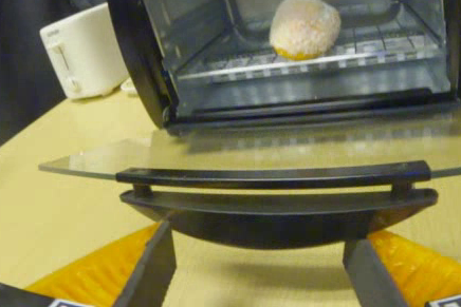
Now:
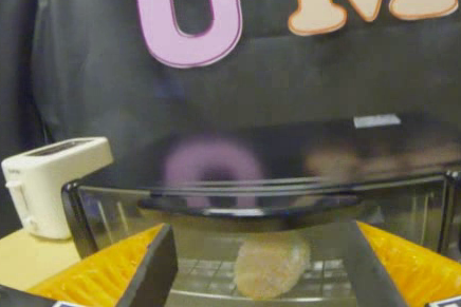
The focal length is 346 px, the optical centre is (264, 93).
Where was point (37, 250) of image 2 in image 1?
[78, 116]
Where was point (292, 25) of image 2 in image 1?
out of view
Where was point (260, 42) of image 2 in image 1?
out of view
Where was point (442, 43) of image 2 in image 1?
out of view
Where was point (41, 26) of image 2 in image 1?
out of view
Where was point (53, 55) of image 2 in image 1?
out of view
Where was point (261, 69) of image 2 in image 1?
out of view
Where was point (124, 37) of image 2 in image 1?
out of view
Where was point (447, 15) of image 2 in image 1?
out of view
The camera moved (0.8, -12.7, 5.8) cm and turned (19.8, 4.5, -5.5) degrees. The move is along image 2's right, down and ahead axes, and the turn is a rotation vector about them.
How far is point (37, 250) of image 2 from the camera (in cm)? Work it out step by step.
Match in image 1: (78, 116)
Lens distortion: too large to triangulate
Depth ≈ 43.4 cm
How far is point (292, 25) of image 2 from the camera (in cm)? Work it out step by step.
Match in image 1: out of view, so can't triangulate
Depth ≈ 69.0 cm
